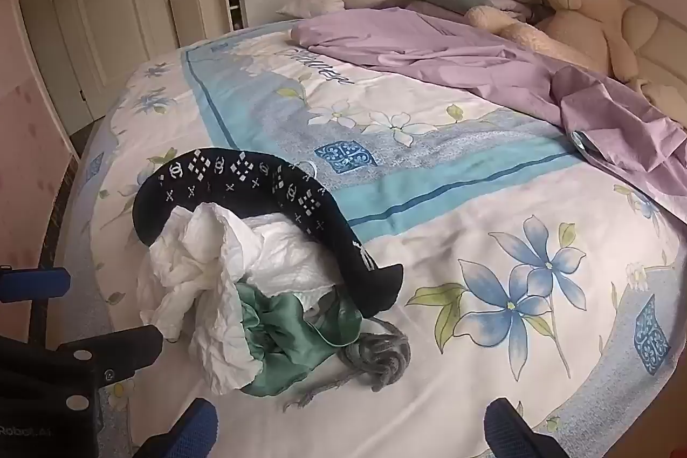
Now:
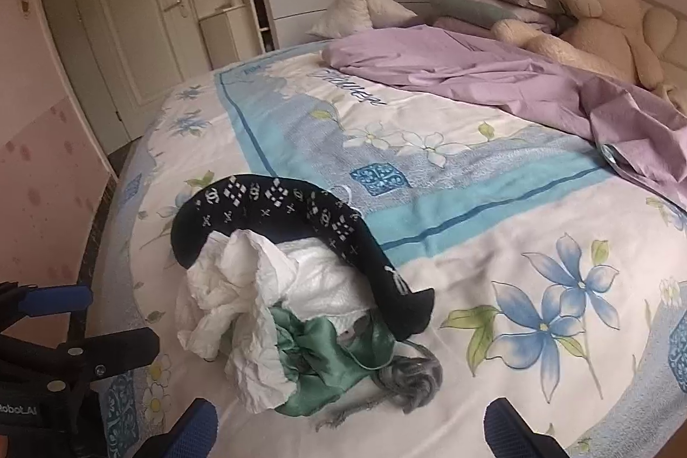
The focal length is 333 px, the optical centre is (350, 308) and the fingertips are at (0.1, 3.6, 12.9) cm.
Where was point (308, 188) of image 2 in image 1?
[274, 161]
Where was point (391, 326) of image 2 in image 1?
[358, 302]
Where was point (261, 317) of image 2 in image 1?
[227, 293]
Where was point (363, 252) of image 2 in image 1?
[329, 227]
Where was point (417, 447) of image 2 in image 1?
[386, 426]
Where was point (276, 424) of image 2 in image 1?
[243, 405]
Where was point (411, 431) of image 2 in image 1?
[379, 409]
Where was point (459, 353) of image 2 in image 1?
[427, 330]
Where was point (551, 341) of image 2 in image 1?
[519, 319]
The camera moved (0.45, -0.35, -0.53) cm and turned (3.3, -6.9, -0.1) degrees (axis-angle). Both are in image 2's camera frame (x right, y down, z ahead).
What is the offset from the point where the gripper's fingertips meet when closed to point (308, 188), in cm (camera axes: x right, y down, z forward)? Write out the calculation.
Match in image 1: (274, 161)
Lens distortion: too large to triangulate
Depth ≈ 25.6 cm
Right of the camera ≈ -3.4 cm
Down from the camera ≈ -9.7 cm
Offset = (right, down, depth) − fingertips = (-3.4, -9.7, 25.6) − (0.1, 3.6, 12.9) = (-3.5, -13.3, 12.7) cm
Between the fingers? no
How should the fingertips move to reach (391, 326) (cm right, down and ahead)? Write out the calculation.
Match in image 1: (358, 302)
Lens distortion: small
Corrected for the turn = (358, 302) rotated by (-3.3, 6.9, 0.1) degrees = (398, 321)
Parallax in x = 398 − 391 = 7 px, too small to triangulate
Depth ≈ 23.6 cm
Right of the camera = (x − centre x) × depth / focal length = (391 − 350) × 23.6 / 333 = 2.9 cm
Down from the camera = (y − centre y) × depth / focal length = (326 − 308) × 23.6 / 333 = 1.3 cm
Offset = (right, down, depth) − fingertips = (2.9, 1.3, 23.6) − (0.1, 3.6, 12.9) = (2.8, -2.3, 10.7) cm
Between the fingers? no
